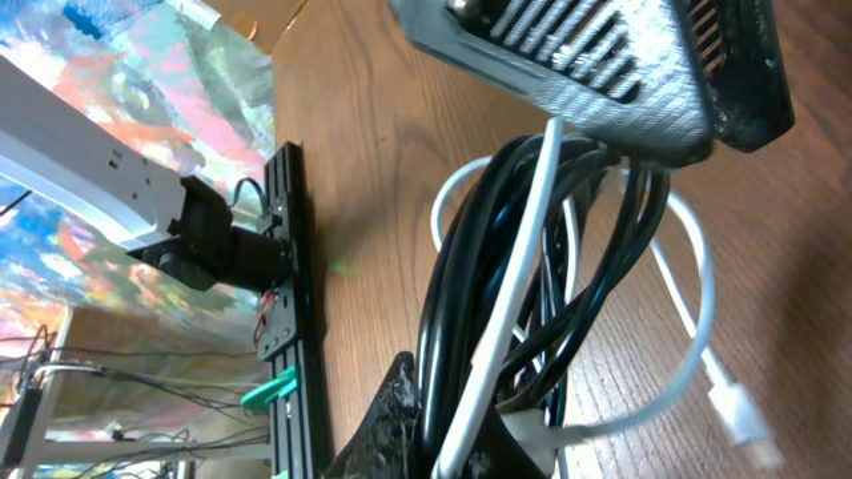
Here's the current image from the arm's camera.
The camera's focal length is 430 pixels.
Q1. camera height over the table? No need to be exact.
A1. 0.26m

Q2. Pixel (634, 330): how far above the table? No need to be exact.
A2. 0.00m

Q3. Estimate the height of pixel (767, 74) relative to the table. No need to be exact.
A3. 0.13m

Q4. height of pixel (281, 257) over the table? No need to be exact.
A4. 0.03m

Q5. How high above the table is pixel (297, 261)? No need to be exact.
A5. 0.02m

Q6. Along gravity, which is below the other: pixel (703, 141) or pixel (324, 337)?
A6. Pixel (324, 337)

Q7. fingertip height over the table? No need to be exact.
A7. 0.19m

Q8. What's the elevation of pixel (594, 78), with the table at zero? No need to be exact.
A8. 0.18m

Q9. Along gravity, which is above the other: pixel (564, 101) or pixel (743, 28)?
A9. Pixel (564, 101)

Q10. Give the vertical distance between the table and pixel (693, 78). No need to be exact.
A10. 0.18m

